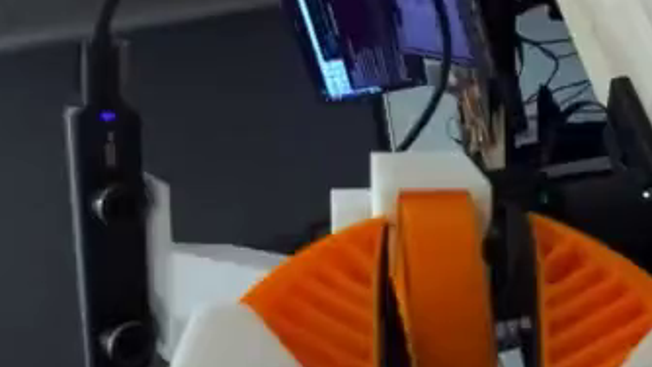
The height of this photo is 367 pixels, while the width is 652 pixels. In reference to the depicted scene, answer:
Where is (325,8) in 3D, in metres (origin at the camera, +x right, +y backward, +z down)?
(0.003, -2.131, -0.512)

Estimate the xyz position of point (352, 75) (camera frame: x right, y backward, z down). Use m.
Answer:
(0.087, -2.255, -0.339)

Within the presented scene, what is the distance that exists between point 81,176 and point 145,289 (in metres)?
0.056

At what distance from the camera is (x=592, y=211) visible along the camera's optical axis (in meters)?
0.407

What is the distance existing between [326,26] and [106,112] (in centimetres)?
188.9

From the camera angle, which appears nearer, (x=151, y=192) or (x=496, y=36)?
(x=151, y=192)

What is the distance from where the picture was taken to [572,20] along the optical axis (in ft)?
1.921

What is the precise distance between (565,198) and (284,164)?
2.275 m

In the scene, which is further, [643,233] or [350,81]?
[350,81]

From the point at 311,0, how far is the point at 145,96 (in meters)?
1.161

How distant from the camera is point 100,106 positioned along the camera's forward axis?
1.078 ft

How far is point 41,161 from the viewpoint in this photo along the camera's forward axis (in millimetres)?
2892

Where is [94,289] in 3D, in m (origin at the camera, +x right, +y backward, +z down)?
(-0.096, -0.320, 0.045)

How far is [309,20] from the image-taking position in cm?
216.1

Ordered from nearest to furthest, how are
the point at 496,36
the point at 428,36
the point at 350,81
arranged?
1. the point at 496,36
2. the point at 428,36
3. the point at 350,81

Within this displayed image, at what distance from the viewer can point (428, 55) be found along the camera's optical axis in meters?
2.119

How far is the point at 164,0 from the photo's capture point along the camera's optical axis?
3.326 metres

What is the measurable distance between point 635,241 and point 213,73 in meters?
2.782

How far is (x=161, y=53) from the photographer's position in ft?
10.510

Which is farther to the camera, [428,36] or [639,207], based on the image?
[428,36]

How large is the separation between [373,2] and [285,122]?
0.817 meters

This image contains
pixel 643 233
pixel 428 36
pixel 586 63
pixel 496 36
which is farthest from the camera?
pixel 428 36

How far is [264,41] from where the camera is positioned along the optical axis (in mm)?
3149
